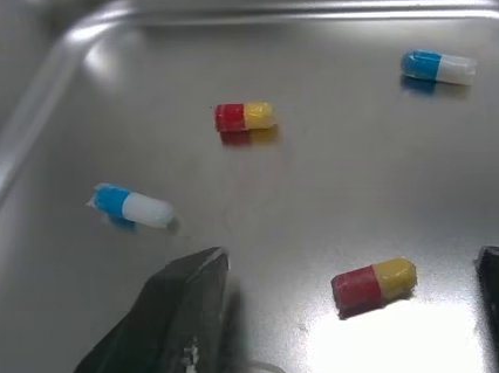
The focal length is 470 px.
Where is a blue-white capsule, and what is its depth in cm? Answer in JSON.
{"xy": [421, 64], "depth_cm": 13.7}
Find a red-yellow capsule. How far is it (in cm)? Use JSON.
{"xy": [370, 287], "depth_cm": 10.3}
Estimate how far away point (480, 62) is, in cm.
14.3
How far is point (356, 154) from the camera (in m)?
0.129
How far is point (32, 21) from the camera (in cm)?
15.9
